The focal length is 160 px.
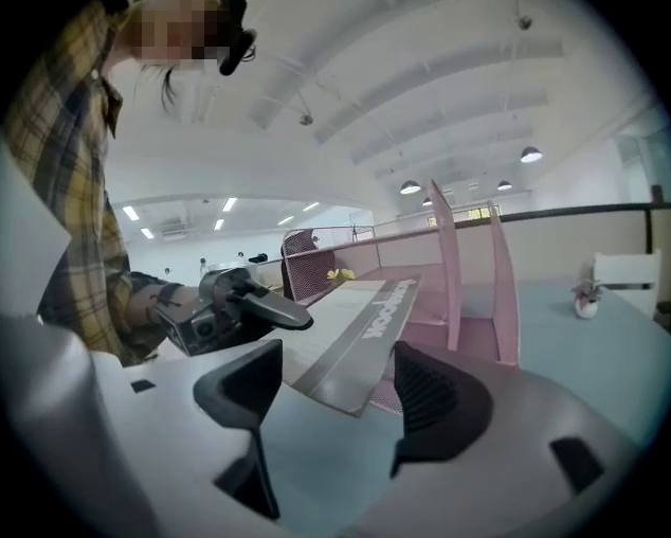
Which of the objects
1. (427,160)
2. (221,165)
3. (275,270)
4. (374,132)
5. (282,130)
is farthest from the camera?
(427,160)

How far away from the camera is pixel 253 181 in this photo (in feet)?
7.62

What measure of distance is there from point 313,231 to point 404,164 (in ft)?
16.57

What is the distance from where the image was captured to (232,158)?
1987 millimetres

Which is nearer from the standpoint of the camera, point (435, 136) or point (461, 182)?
point (435, 136)

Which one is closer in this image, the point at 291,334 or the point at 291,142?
the point at 291,334

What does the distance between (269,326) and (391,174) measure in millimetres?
5372

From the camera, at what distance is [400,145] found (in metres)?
3.24

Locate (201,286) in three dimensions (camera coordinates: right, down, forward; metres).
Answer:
(-0.172, 0.024, 0.170)

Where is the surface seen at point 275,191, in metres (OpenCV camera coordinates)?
(-1.101, -1.425, 2.652)

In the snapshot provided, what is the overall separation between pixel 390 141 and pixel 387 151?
1.085ft

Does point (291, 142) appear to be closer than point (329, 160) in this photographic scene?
Yes

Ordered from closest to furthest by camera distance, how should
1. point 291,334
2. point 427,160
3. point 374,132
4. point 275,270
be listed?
1. point 291,334
2. point 275,270
3. point 374,132
4. point 427,160

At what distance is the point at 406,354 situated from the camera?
0.235 feet

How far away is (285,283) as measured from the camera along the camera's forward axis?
3.724ft

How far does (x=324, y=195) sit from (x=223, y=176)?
215.9 cm

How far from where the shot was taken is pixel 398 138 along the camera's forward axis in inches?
119.12

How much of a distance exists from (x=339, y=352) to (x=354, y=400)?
0.154 ft

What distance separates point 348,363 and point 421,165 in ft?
18.01

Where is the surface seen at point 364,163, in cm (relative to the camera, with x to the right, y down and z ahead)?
(80.9, -291.7, 389.5)

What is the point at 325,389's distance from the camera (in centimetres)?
8.7

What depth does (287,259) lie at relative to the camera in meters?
0.26

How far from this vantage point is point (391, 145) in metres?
3.26
